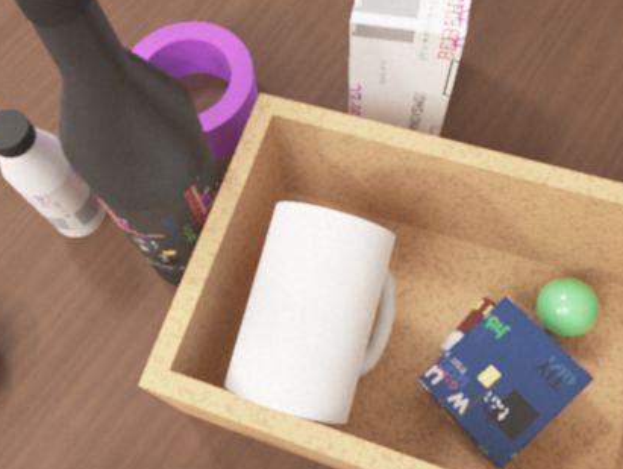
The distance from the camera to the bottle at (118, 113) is 315 millimetres.
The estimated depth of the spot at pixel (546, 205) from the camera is 430 millimetres.
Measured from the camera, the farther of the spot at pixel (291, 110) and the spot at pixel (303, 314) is the spot at pixel (291, 110).
